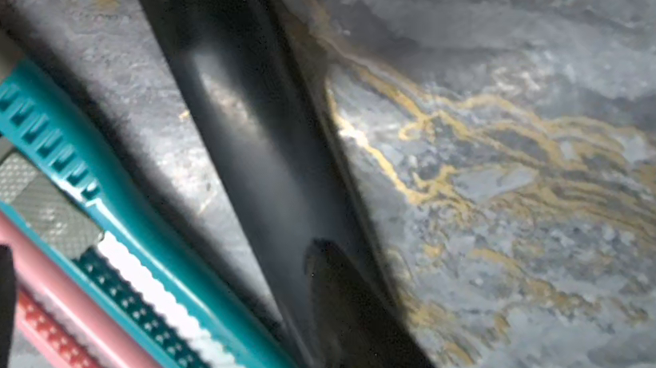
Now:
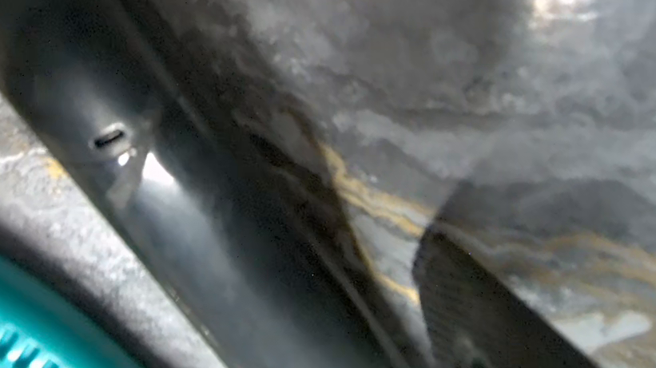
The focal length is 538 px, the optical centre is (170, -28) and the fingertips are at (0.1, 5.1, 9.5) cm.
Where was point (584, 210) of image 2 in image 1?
[496, 75]
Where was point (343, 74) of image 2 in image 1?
out of view
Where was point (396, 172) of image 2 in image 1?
[364, 29]
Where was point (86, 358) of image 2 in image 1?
[96, 157]
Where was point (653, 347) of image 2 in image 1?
[533, 198]
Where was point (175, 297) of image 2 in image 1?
[185, 101]
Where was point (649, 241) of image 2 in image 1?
[539, 105]
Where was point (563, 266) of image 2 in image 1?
[476, 122]
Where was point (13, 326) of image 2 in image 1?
[45, 116]
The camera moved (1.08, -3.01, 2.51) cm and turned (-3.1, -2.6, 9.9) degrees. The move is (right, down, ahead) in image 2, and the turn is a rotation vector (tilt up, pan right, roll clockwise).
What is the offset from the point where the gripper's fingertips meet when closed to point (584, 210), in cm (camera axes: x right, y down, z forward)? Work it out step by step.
In image 1: (496, 75)
Lens distortion: small
With the camera's turn undone = (496, 75) rotated by (3.1, 2.6, -9.9) degrees = (539, -13)
Shift in y = -13 - 210 = -223 px
Pixels from centre = -13 - (-28) = 15 px
Depth = (focal length * move down - pixels from centre * move ahead) / shift = (538 * (-3.01) - 15 * 2.51) / (-223) = (-1619.38 - 37.65) / (-223) = -1657.03 / (-223) = 7.4 cm
Right of the camera ≈ 5.8 cm
Down from the camera ≈ 3.1 cm
From the fingertips = (right, down, depth) - fingertips = (5.8, 3.1, 7.4) - (0.1, 5.1, 9.5) = (5.7, -2.0, -2.1) cm
Between the fingers? no
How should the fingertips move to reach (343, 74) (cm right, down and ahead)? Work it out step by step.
In image 1: out of view, so can't triangulate
Depth by eye ≈ 7.5 cm
Right of the camera = (x - centre x) * depth / focal length = (343 - 170) * 7.5 / 538 = 2.4 cm
Down from the camera = (y - centre y) * depth / focal length = (74 - (-28)) * 7.5 / 538 = 1.4 cm
From the fingertips = (right, down, depth) - fingertips = (2.4, 1.4, 7.5) - (0.1, 5.1, 9.5) = (2.3, -3.7, -2.0) cm
Between the fingers? no
